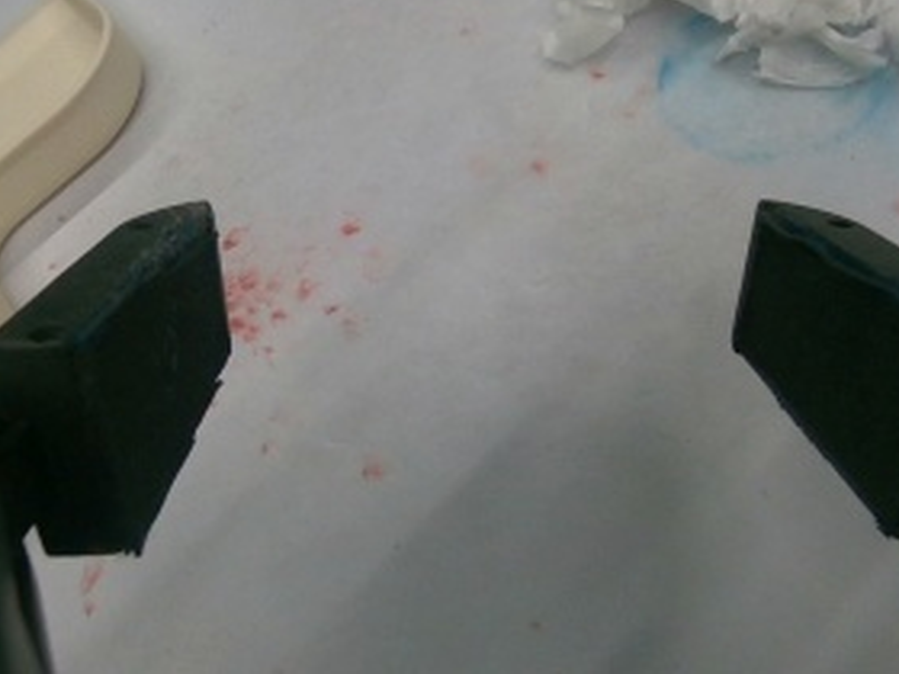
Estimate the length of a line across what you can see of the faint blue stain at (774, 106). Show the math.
Real size ~ 4.3 cm
Opposite edges: (659, 70), (855, 132)
Size in the image = sqrt((855 - 659)**2 + (132 - 70)**2) = 206 px
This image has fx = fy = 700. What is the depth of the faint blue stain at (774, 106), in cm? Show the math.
Depth = focal length * real size / size in the image = 700 * 4.3 / 206 = 14.6 cm
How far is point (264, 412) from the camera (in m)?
0.147
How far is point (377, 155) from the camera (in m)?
0.174
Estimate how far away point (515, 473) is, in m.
0.125
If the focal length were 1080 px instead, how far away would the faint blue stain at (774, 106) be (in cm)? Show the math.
Depth = focal length * real size / size in the image = 1080 * 4.3 / 206 = 22.5 cm
